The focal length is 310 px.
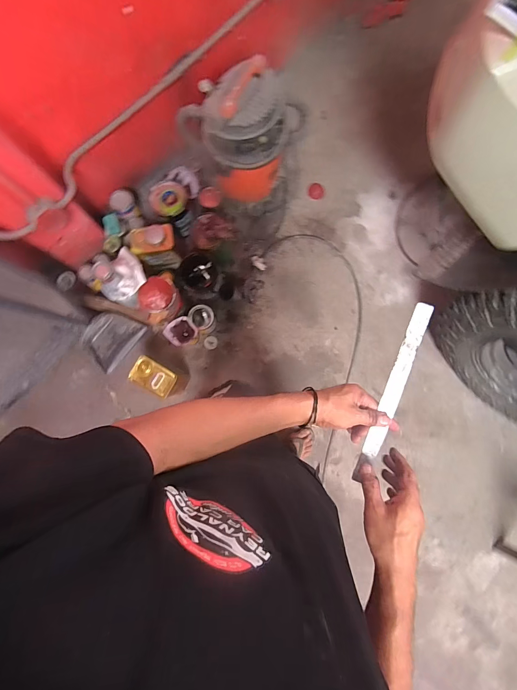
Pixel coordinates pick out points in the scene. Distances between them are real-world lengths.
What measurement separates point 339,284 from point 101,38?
1.15 meters

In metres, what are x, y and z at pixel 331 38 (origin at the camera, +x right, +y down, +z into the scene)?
(0.361, -1.509, 1.539)

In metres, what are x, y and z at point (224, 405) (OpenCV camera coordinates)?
(-0.042, 0.076, 0.389)

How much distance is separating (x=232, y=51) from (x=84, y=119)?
57.7 centimetres

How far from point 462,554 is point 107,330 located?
1747 mm

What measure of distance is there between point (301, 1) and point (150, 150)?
743 mm

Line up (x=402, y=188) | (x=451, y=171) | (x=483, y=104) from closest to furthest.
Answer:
(x=483, y=104)
(x=451, y=171)
(x=402, y=188)

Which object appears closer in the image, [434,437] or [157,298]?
[157,298]

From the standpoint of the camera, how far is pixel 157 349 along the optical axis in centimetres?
142.8

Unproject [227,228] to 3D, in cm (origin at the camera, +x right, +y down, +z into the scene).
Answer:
(-12.2, -46.2, 124.0)

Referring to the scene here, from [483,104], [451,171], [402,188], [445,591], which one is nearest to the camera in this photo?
[483,104]

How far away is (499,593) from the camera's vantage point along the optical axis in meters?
1.23

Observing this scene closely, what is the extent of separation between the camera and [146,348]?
146.3cm

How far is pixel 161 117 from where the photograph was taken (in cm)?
119.0

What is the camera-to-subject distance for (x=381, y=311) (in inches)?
56.23

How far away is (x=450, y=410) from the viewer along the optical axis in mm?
1348

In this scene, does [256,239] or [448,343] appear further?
[256,239]

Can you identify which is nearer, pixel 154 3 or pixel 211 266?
pixel 154 3

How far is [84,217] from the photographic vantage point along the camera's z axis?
1.17m

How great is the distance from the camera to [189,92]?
1168mm

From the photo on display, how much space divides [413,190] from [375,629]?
162.9cm

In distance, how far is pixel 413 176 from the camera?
142.3 cm

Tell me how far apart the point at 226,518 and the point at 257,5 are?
151.9cm
